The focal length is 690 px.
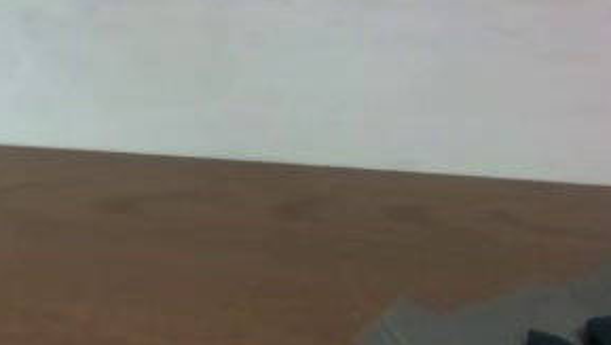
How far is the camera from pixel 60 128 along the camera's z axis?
1.953 ft

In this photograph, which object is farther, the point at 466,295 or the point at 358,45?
the point at 358,45

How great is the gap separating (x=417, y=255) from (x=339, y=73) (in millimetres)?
173

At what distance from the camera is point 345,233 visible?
50.5 cm

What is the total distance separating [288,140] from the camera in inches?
23.77

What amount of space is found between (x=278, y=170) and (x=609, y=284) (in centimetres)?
26.8

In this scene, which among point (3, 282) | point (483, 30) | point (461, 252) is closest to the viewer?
point (3, 282)

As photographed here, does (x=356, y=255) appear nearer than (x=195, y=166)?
Yes

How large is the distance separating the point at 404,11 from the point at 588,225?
8.38 inches

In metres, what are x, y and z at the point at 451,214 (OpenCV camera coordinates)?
(0.108, 0.034, 0.549)

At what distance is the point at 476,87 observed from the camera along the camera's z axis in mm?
591

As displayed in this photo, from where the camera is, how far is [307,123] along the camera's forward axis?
0.598m

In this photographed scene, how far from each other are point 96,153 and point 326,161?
0.203 meters

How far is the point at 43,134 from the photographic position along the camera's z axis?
597 mm

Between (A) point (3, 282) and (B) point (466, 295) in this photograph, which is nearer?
(A) point (3, 282)

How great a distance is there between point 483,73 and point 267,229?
0.220m

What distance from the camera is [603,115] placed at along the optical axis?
60.2cm

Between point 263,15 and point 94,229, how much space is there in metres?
0.218

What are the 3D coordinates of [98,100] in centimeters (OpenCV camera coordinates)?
(-18.0, -6.3, 58.5)

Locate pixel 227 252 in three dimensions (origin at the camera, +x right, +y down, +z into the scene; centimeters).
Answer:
(-5.4, 5.5, 46.7)

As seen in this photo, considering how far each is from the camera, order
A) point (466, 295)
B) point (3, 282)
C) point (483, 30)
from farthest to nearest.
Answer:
1. point (483, 30)
2. point (466, 295)
3. point (3, 282)

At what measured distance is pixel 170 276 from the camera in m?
0.432

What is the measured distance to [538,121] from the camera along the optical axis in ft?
1.977
